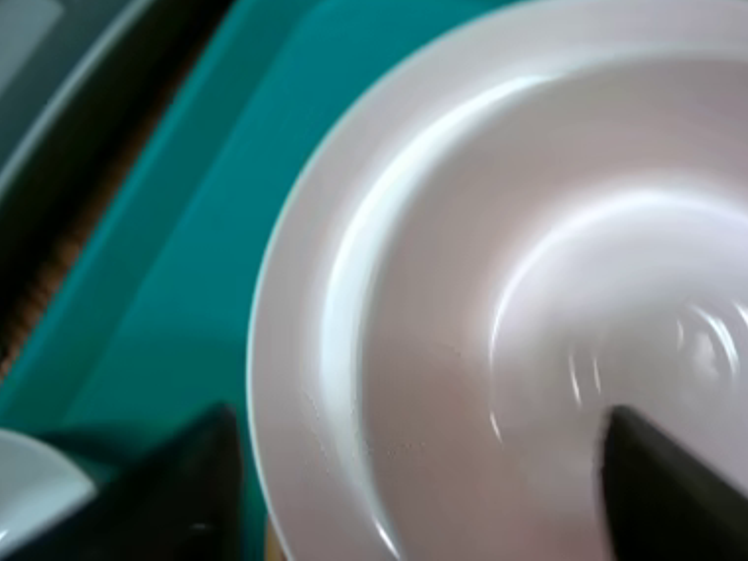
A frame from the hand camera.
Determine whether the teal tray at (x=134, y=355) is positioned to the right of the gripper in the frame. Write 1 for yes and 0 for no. 0
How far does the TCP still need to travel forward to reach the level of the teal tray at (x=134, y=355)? 3.5 inches
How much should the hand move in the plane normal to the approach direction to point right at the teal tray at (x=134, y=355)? left 3.5 inches / down 2.1 inches
